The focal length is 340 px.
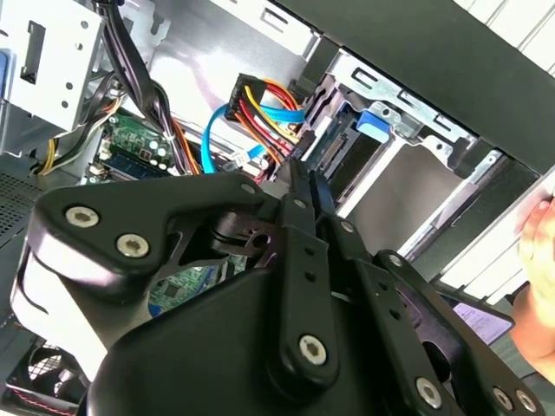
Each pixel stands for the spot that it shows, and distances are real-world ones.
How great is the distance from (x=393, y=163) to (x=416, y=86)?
0.16 m

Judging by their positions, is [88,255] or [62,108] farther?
[62,108]

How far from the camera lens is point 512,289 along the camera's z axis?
0.44 m

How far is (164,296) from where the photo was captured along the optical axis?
434 mm

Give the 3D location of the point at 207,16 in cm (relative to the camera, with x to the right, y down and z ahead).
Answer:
(-5.8, -16.1, 28.9)

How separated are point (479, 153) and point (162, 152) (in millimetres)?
264

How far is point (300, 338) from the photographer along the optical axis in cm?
6.5

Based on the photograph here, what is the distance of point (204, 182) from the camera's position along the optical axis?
10.4 cm

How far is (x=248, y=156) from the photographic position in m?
0.29

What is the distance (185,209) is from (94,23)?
4.57 inches

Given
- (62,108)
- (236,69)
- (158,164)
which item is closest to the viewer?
(62,108)

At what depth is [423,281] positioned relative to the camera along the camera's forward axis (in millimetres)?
112

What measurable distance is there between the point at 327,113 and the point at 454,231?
9.7cm

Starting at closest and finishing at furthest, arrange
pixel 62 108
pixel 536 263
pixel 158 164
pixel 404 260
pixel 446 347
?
pixel 446 347 < pixel 404 260 < pixel 62 108 < pixel 158 164 < pixel 536 263

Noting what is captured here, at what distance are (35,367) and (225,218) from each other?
13.54 inches

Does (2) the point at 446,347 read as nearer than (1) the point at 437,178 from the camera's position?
Yes

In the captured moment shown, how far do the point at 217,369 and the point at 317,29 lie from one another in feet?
0.44

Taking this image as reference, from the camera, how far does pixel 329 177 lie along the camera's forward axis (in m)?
0.20

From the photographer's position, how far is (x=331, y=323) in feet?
0.24

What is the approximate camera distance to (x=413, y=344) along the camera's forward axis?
76mm

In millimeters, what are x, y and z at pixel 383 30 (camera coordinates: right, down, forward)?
(44, -72, 140)

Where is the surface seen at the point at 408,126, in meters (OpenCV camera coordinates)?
(0.071, -0.042, 0.183)

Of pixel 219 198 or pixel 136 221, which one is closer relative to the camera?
pixel 136 221
